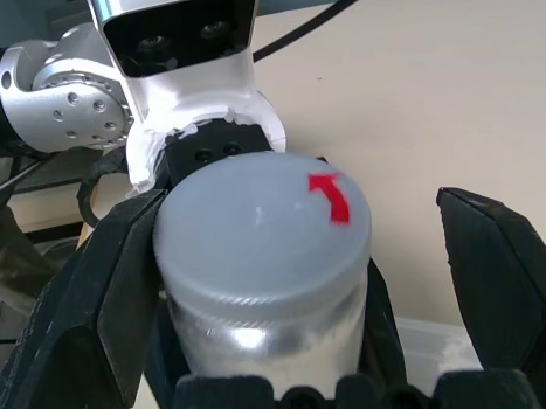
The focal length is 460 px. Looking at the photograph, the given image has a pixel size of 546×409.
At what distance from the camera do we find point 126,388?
8.6 centimetres

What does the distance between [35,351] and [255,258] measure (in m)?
0.044

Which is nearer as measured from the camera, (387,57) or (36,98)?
(36,98)

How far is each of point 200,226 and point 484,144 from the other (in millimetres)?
336

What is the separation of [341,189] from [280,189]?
15 millimetres

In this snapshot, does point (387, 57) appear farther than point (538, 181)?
Yes

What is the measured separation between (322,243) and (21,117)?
171mm

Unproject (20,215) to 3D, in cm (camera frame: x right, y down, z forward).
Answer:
(-59.4, 2.6, 107.1)

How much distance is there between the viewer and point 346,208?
0.108m

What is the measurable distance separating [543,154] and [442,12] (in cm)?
29.5

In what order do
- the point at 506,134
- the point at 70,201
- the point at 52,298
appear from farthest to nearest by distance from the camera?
the point at 70,201
the point at 506,134
the point at 52,298

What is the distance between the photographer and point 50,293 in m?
0.081

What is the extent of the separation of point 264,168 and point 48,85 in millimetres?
132

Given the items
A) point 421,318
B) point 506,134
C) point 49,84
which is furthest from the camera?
point 506,134

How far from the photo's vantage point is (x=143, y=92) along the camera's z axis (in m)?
0.165

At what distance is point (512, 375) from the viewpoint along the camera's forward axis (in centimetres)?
6.3

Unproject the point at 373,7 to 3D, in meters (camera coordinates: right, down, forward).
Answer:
(0.137, -0.269, 0.615)

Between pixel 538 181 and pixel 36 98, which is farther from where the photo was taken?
pixel 538 181

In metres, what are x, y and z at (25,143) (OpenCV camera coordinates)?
(-0.121, -0.030, 0.221)

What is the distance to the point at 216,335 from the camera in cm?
10.2

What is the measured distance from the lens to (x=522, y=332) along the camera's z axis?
0.085 meters

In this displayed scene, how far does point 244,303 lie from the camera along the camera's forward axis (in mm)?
93

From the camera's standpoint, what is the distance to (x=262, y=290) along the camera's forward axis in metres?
0.094
